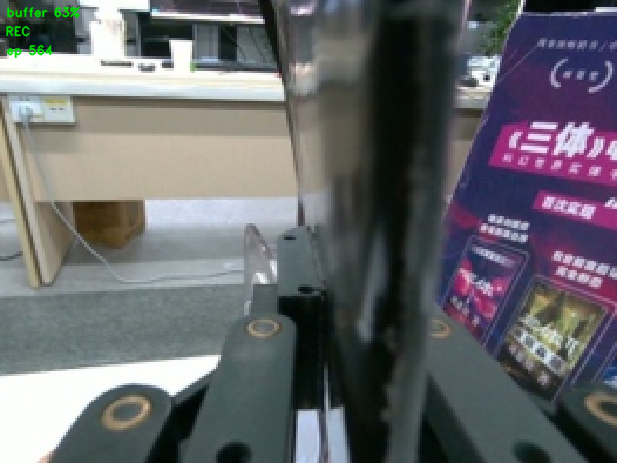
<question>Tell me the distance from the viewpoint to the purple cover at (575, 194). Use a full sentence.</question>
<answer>Relative to the camera, the purple cover at (575, 194) sits at a depth of 20.7 centimetres.</answer>
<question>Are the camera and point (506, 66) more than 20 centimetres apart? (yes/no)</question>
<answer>Yes</answer>
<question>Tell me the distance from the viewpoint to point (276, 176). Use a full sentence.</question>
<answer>Point (276, 176) appears at a camera distance of 150.4 centimetres.</answer>
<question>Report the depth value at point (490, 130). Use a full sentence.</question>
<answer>The camera sees point (490, 130) at a depth of 25.4 centimetres.</answer>
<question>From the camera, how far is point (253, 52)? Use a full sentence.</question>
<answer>The camera depth at point (253, 52) is 185.9 centimetres.</answer>
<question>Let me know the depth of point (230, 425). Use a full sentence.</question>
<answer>From the look of it, point (230, 425) is 5.2 centimetres from the camera.</answer>
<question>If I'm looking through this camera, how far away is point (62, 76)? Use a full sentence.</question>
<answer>The depth of point (62, 76) is 117.5 centimetres.</answer>
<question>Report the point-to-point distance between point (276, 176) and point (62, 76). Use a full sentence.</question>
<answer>The 3D distance between point (276, 176) and point (62, 76) comes to 72.9 centimetres.</answer>
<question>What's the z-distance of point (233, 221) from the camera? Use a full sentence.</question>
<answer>Point (233, 221) sits 211.7 centimetres from the camera.</answer>
